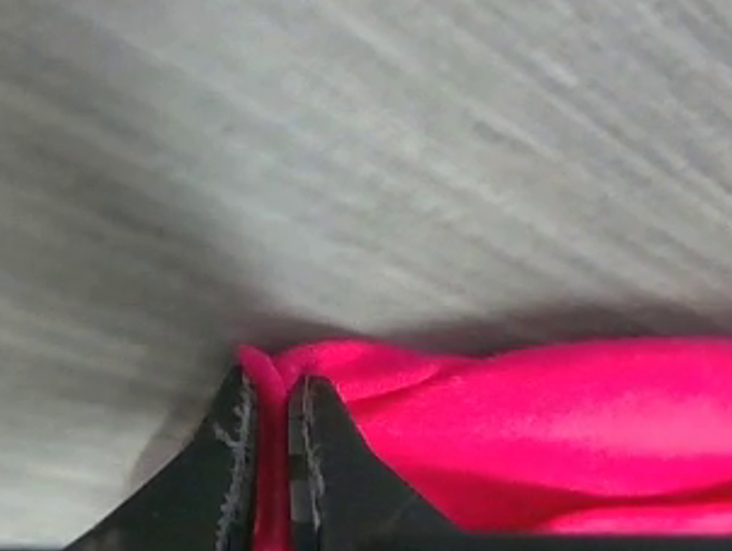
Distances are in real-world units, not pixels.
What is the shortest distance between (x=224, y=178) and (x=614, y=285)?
0.085 m

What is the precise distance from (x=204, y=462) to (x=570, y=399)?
0.312 ft

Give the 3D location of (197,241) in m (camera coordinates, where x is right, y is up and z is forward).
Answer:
(-0.024, 0.005, 0.136)

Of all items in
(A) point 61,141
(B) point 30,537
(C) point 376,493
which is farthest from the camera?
(B) point 30,537

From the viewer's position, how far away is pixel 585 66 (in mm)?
154

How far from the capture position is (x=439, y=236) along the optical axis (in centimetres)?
15.7

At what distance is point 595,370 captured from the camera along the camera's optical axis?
0.593ft

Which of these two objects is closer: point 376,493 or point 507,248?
point 376,493

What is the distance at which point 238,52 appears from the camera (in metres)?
0.125

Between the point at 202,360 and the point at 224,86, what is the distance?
0.044 meters

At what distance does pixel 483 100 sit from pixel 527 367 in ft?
0.169

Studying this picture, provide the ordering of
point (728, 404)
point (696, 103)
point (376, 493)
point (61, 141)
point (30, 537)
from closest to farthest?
point (376, 493) → point (61, 141) → point (30, 537) → point (696, 103) → point (728, 404)

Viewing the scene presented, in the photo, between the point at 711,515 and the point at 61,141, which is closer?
the point at 61,141

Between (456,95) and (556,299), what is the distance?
0.050 metres

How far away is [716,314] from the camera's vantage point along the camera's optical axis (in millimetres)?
203

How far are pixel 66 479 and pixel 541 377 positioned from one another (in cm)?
8.5

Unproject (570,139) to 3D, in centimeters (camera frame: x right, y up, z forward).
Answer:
(3.4, 2.3, 16.0)

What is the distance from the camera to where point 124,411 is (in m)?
0.143

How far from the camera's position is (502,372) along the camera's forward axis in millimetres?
171

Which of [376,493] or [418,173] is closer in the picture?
[376,493]

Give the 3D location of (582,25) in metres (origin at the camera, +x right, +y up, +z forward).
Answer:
(0.034, 0.039, 0.150)

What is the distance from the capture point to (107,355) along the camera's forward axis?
0.137m

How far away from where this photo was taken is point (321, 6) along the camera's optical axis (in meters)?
0.128
